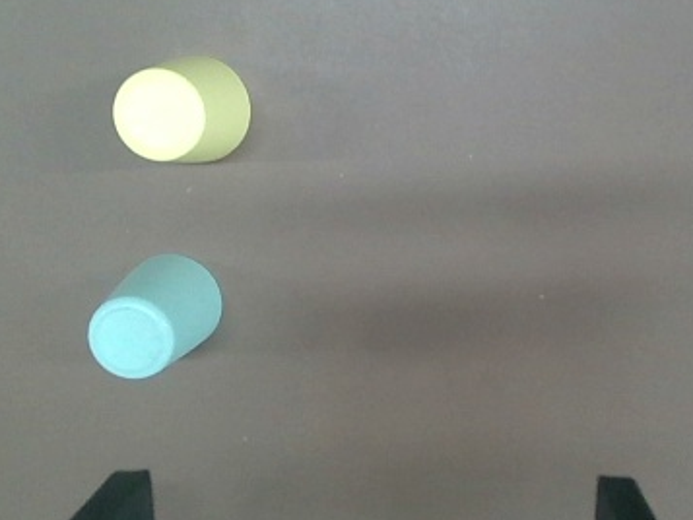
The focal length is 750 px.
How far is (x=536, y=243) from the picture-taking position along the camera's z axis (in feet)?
1.788

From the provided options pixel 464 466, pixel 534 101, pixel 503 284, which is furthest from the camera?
pixel 464 466

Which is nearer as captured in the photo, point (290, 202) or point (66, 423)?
point (290, 202)

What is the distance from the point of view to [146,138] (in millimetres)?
475

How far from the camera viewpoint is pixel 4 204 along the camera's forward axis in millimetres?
584

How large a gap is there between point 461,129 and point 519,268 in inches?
4.43

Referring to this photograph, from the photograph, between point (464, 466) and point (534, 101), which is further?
point (464, 466)

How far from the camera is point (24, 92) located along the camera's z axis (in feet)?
1.842

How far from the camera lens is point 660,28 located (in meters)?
0.499

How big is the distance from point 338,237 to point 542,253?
0.151 m

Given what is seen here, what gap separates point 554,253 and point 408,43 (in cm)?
18.6

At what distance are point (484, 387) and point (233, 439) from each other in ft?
0.657

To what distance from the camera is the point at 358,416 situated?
0.593 m

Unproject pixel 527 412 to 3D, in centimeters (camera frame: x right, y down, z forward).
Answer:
(14.1, 11.8, 57.7)

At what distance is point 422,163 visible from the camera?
54.1cm

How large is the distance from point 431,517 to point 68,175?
1.256 ft

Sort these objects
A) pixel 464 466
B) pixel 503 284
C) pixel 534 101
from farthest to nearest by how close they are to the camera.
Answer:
1. pixel 464 466
2. pixel 503 284
3. pixel 534 101

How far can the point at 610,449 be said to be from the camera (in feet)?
1.891

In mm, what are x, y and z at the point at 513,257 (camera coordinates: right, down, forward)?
(125, -2, 549)

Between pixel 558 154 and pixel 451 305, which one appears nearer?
pixel 558 154

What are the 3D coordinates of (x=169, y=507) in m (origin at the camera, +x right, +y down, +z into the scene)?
(-0.139, 0.197, 0.629)

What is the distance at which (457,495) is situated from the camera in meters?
0.600

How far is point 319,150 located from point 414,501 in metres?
0.287
